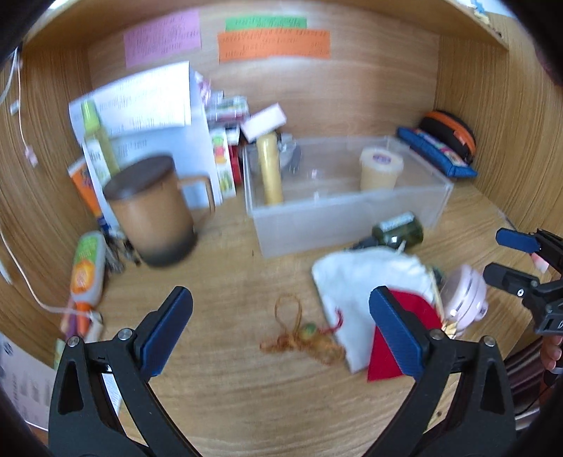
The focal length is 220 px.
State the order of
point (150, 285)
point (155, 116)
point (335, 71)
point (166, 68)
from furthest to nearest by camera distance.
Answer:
point (335, 71)
point (150, 285)
point (155, 116)
point (166, 68)

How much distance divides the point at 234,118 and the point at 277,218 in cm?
17.6

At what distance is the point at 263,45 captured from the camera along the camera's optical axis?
11.19 inches

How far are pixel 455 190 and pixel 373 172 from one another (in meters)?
0.25

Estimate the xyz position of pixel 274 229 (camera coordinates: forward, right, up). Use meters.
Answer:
(0.213, -0.007, -0.001)

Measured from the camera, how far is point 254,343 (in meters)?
0.17

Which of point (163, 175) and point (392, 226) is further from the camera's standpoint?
point (392, 226)

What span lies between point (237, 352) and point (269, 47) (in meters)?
0.45

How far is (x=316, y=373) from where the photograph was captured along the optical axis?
0.15m

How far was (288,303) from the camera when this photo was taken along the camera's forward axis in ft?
0.66

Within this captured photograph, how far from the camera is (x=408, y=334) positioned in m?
0.07

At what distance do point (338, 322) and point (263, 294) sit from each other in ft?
0.26

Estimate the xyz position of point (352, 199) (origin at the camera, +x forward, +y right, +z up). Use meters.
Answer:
(0.202, 0.069, 0.027)

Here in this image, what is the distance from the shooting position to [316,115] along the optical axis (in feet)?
1.31

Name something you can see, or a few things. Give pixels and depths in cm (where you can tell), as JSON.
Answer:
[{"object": "matte brown lidded mug", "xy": [151, 211], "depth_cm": 18.6}, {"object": "frayed golden tassel charm", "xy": [310, 339], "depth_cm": 16.1}, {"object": "flat red card", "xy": [387, 355]}, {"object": "soft white cloth pouch", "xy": [366, 281], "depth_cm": 17.4}]

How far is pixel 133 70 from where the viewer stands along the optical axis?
9.56 inches

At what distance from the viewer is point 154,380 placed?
0.14 meters

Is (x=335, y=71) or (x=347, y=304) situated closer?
(x=347, y=304)
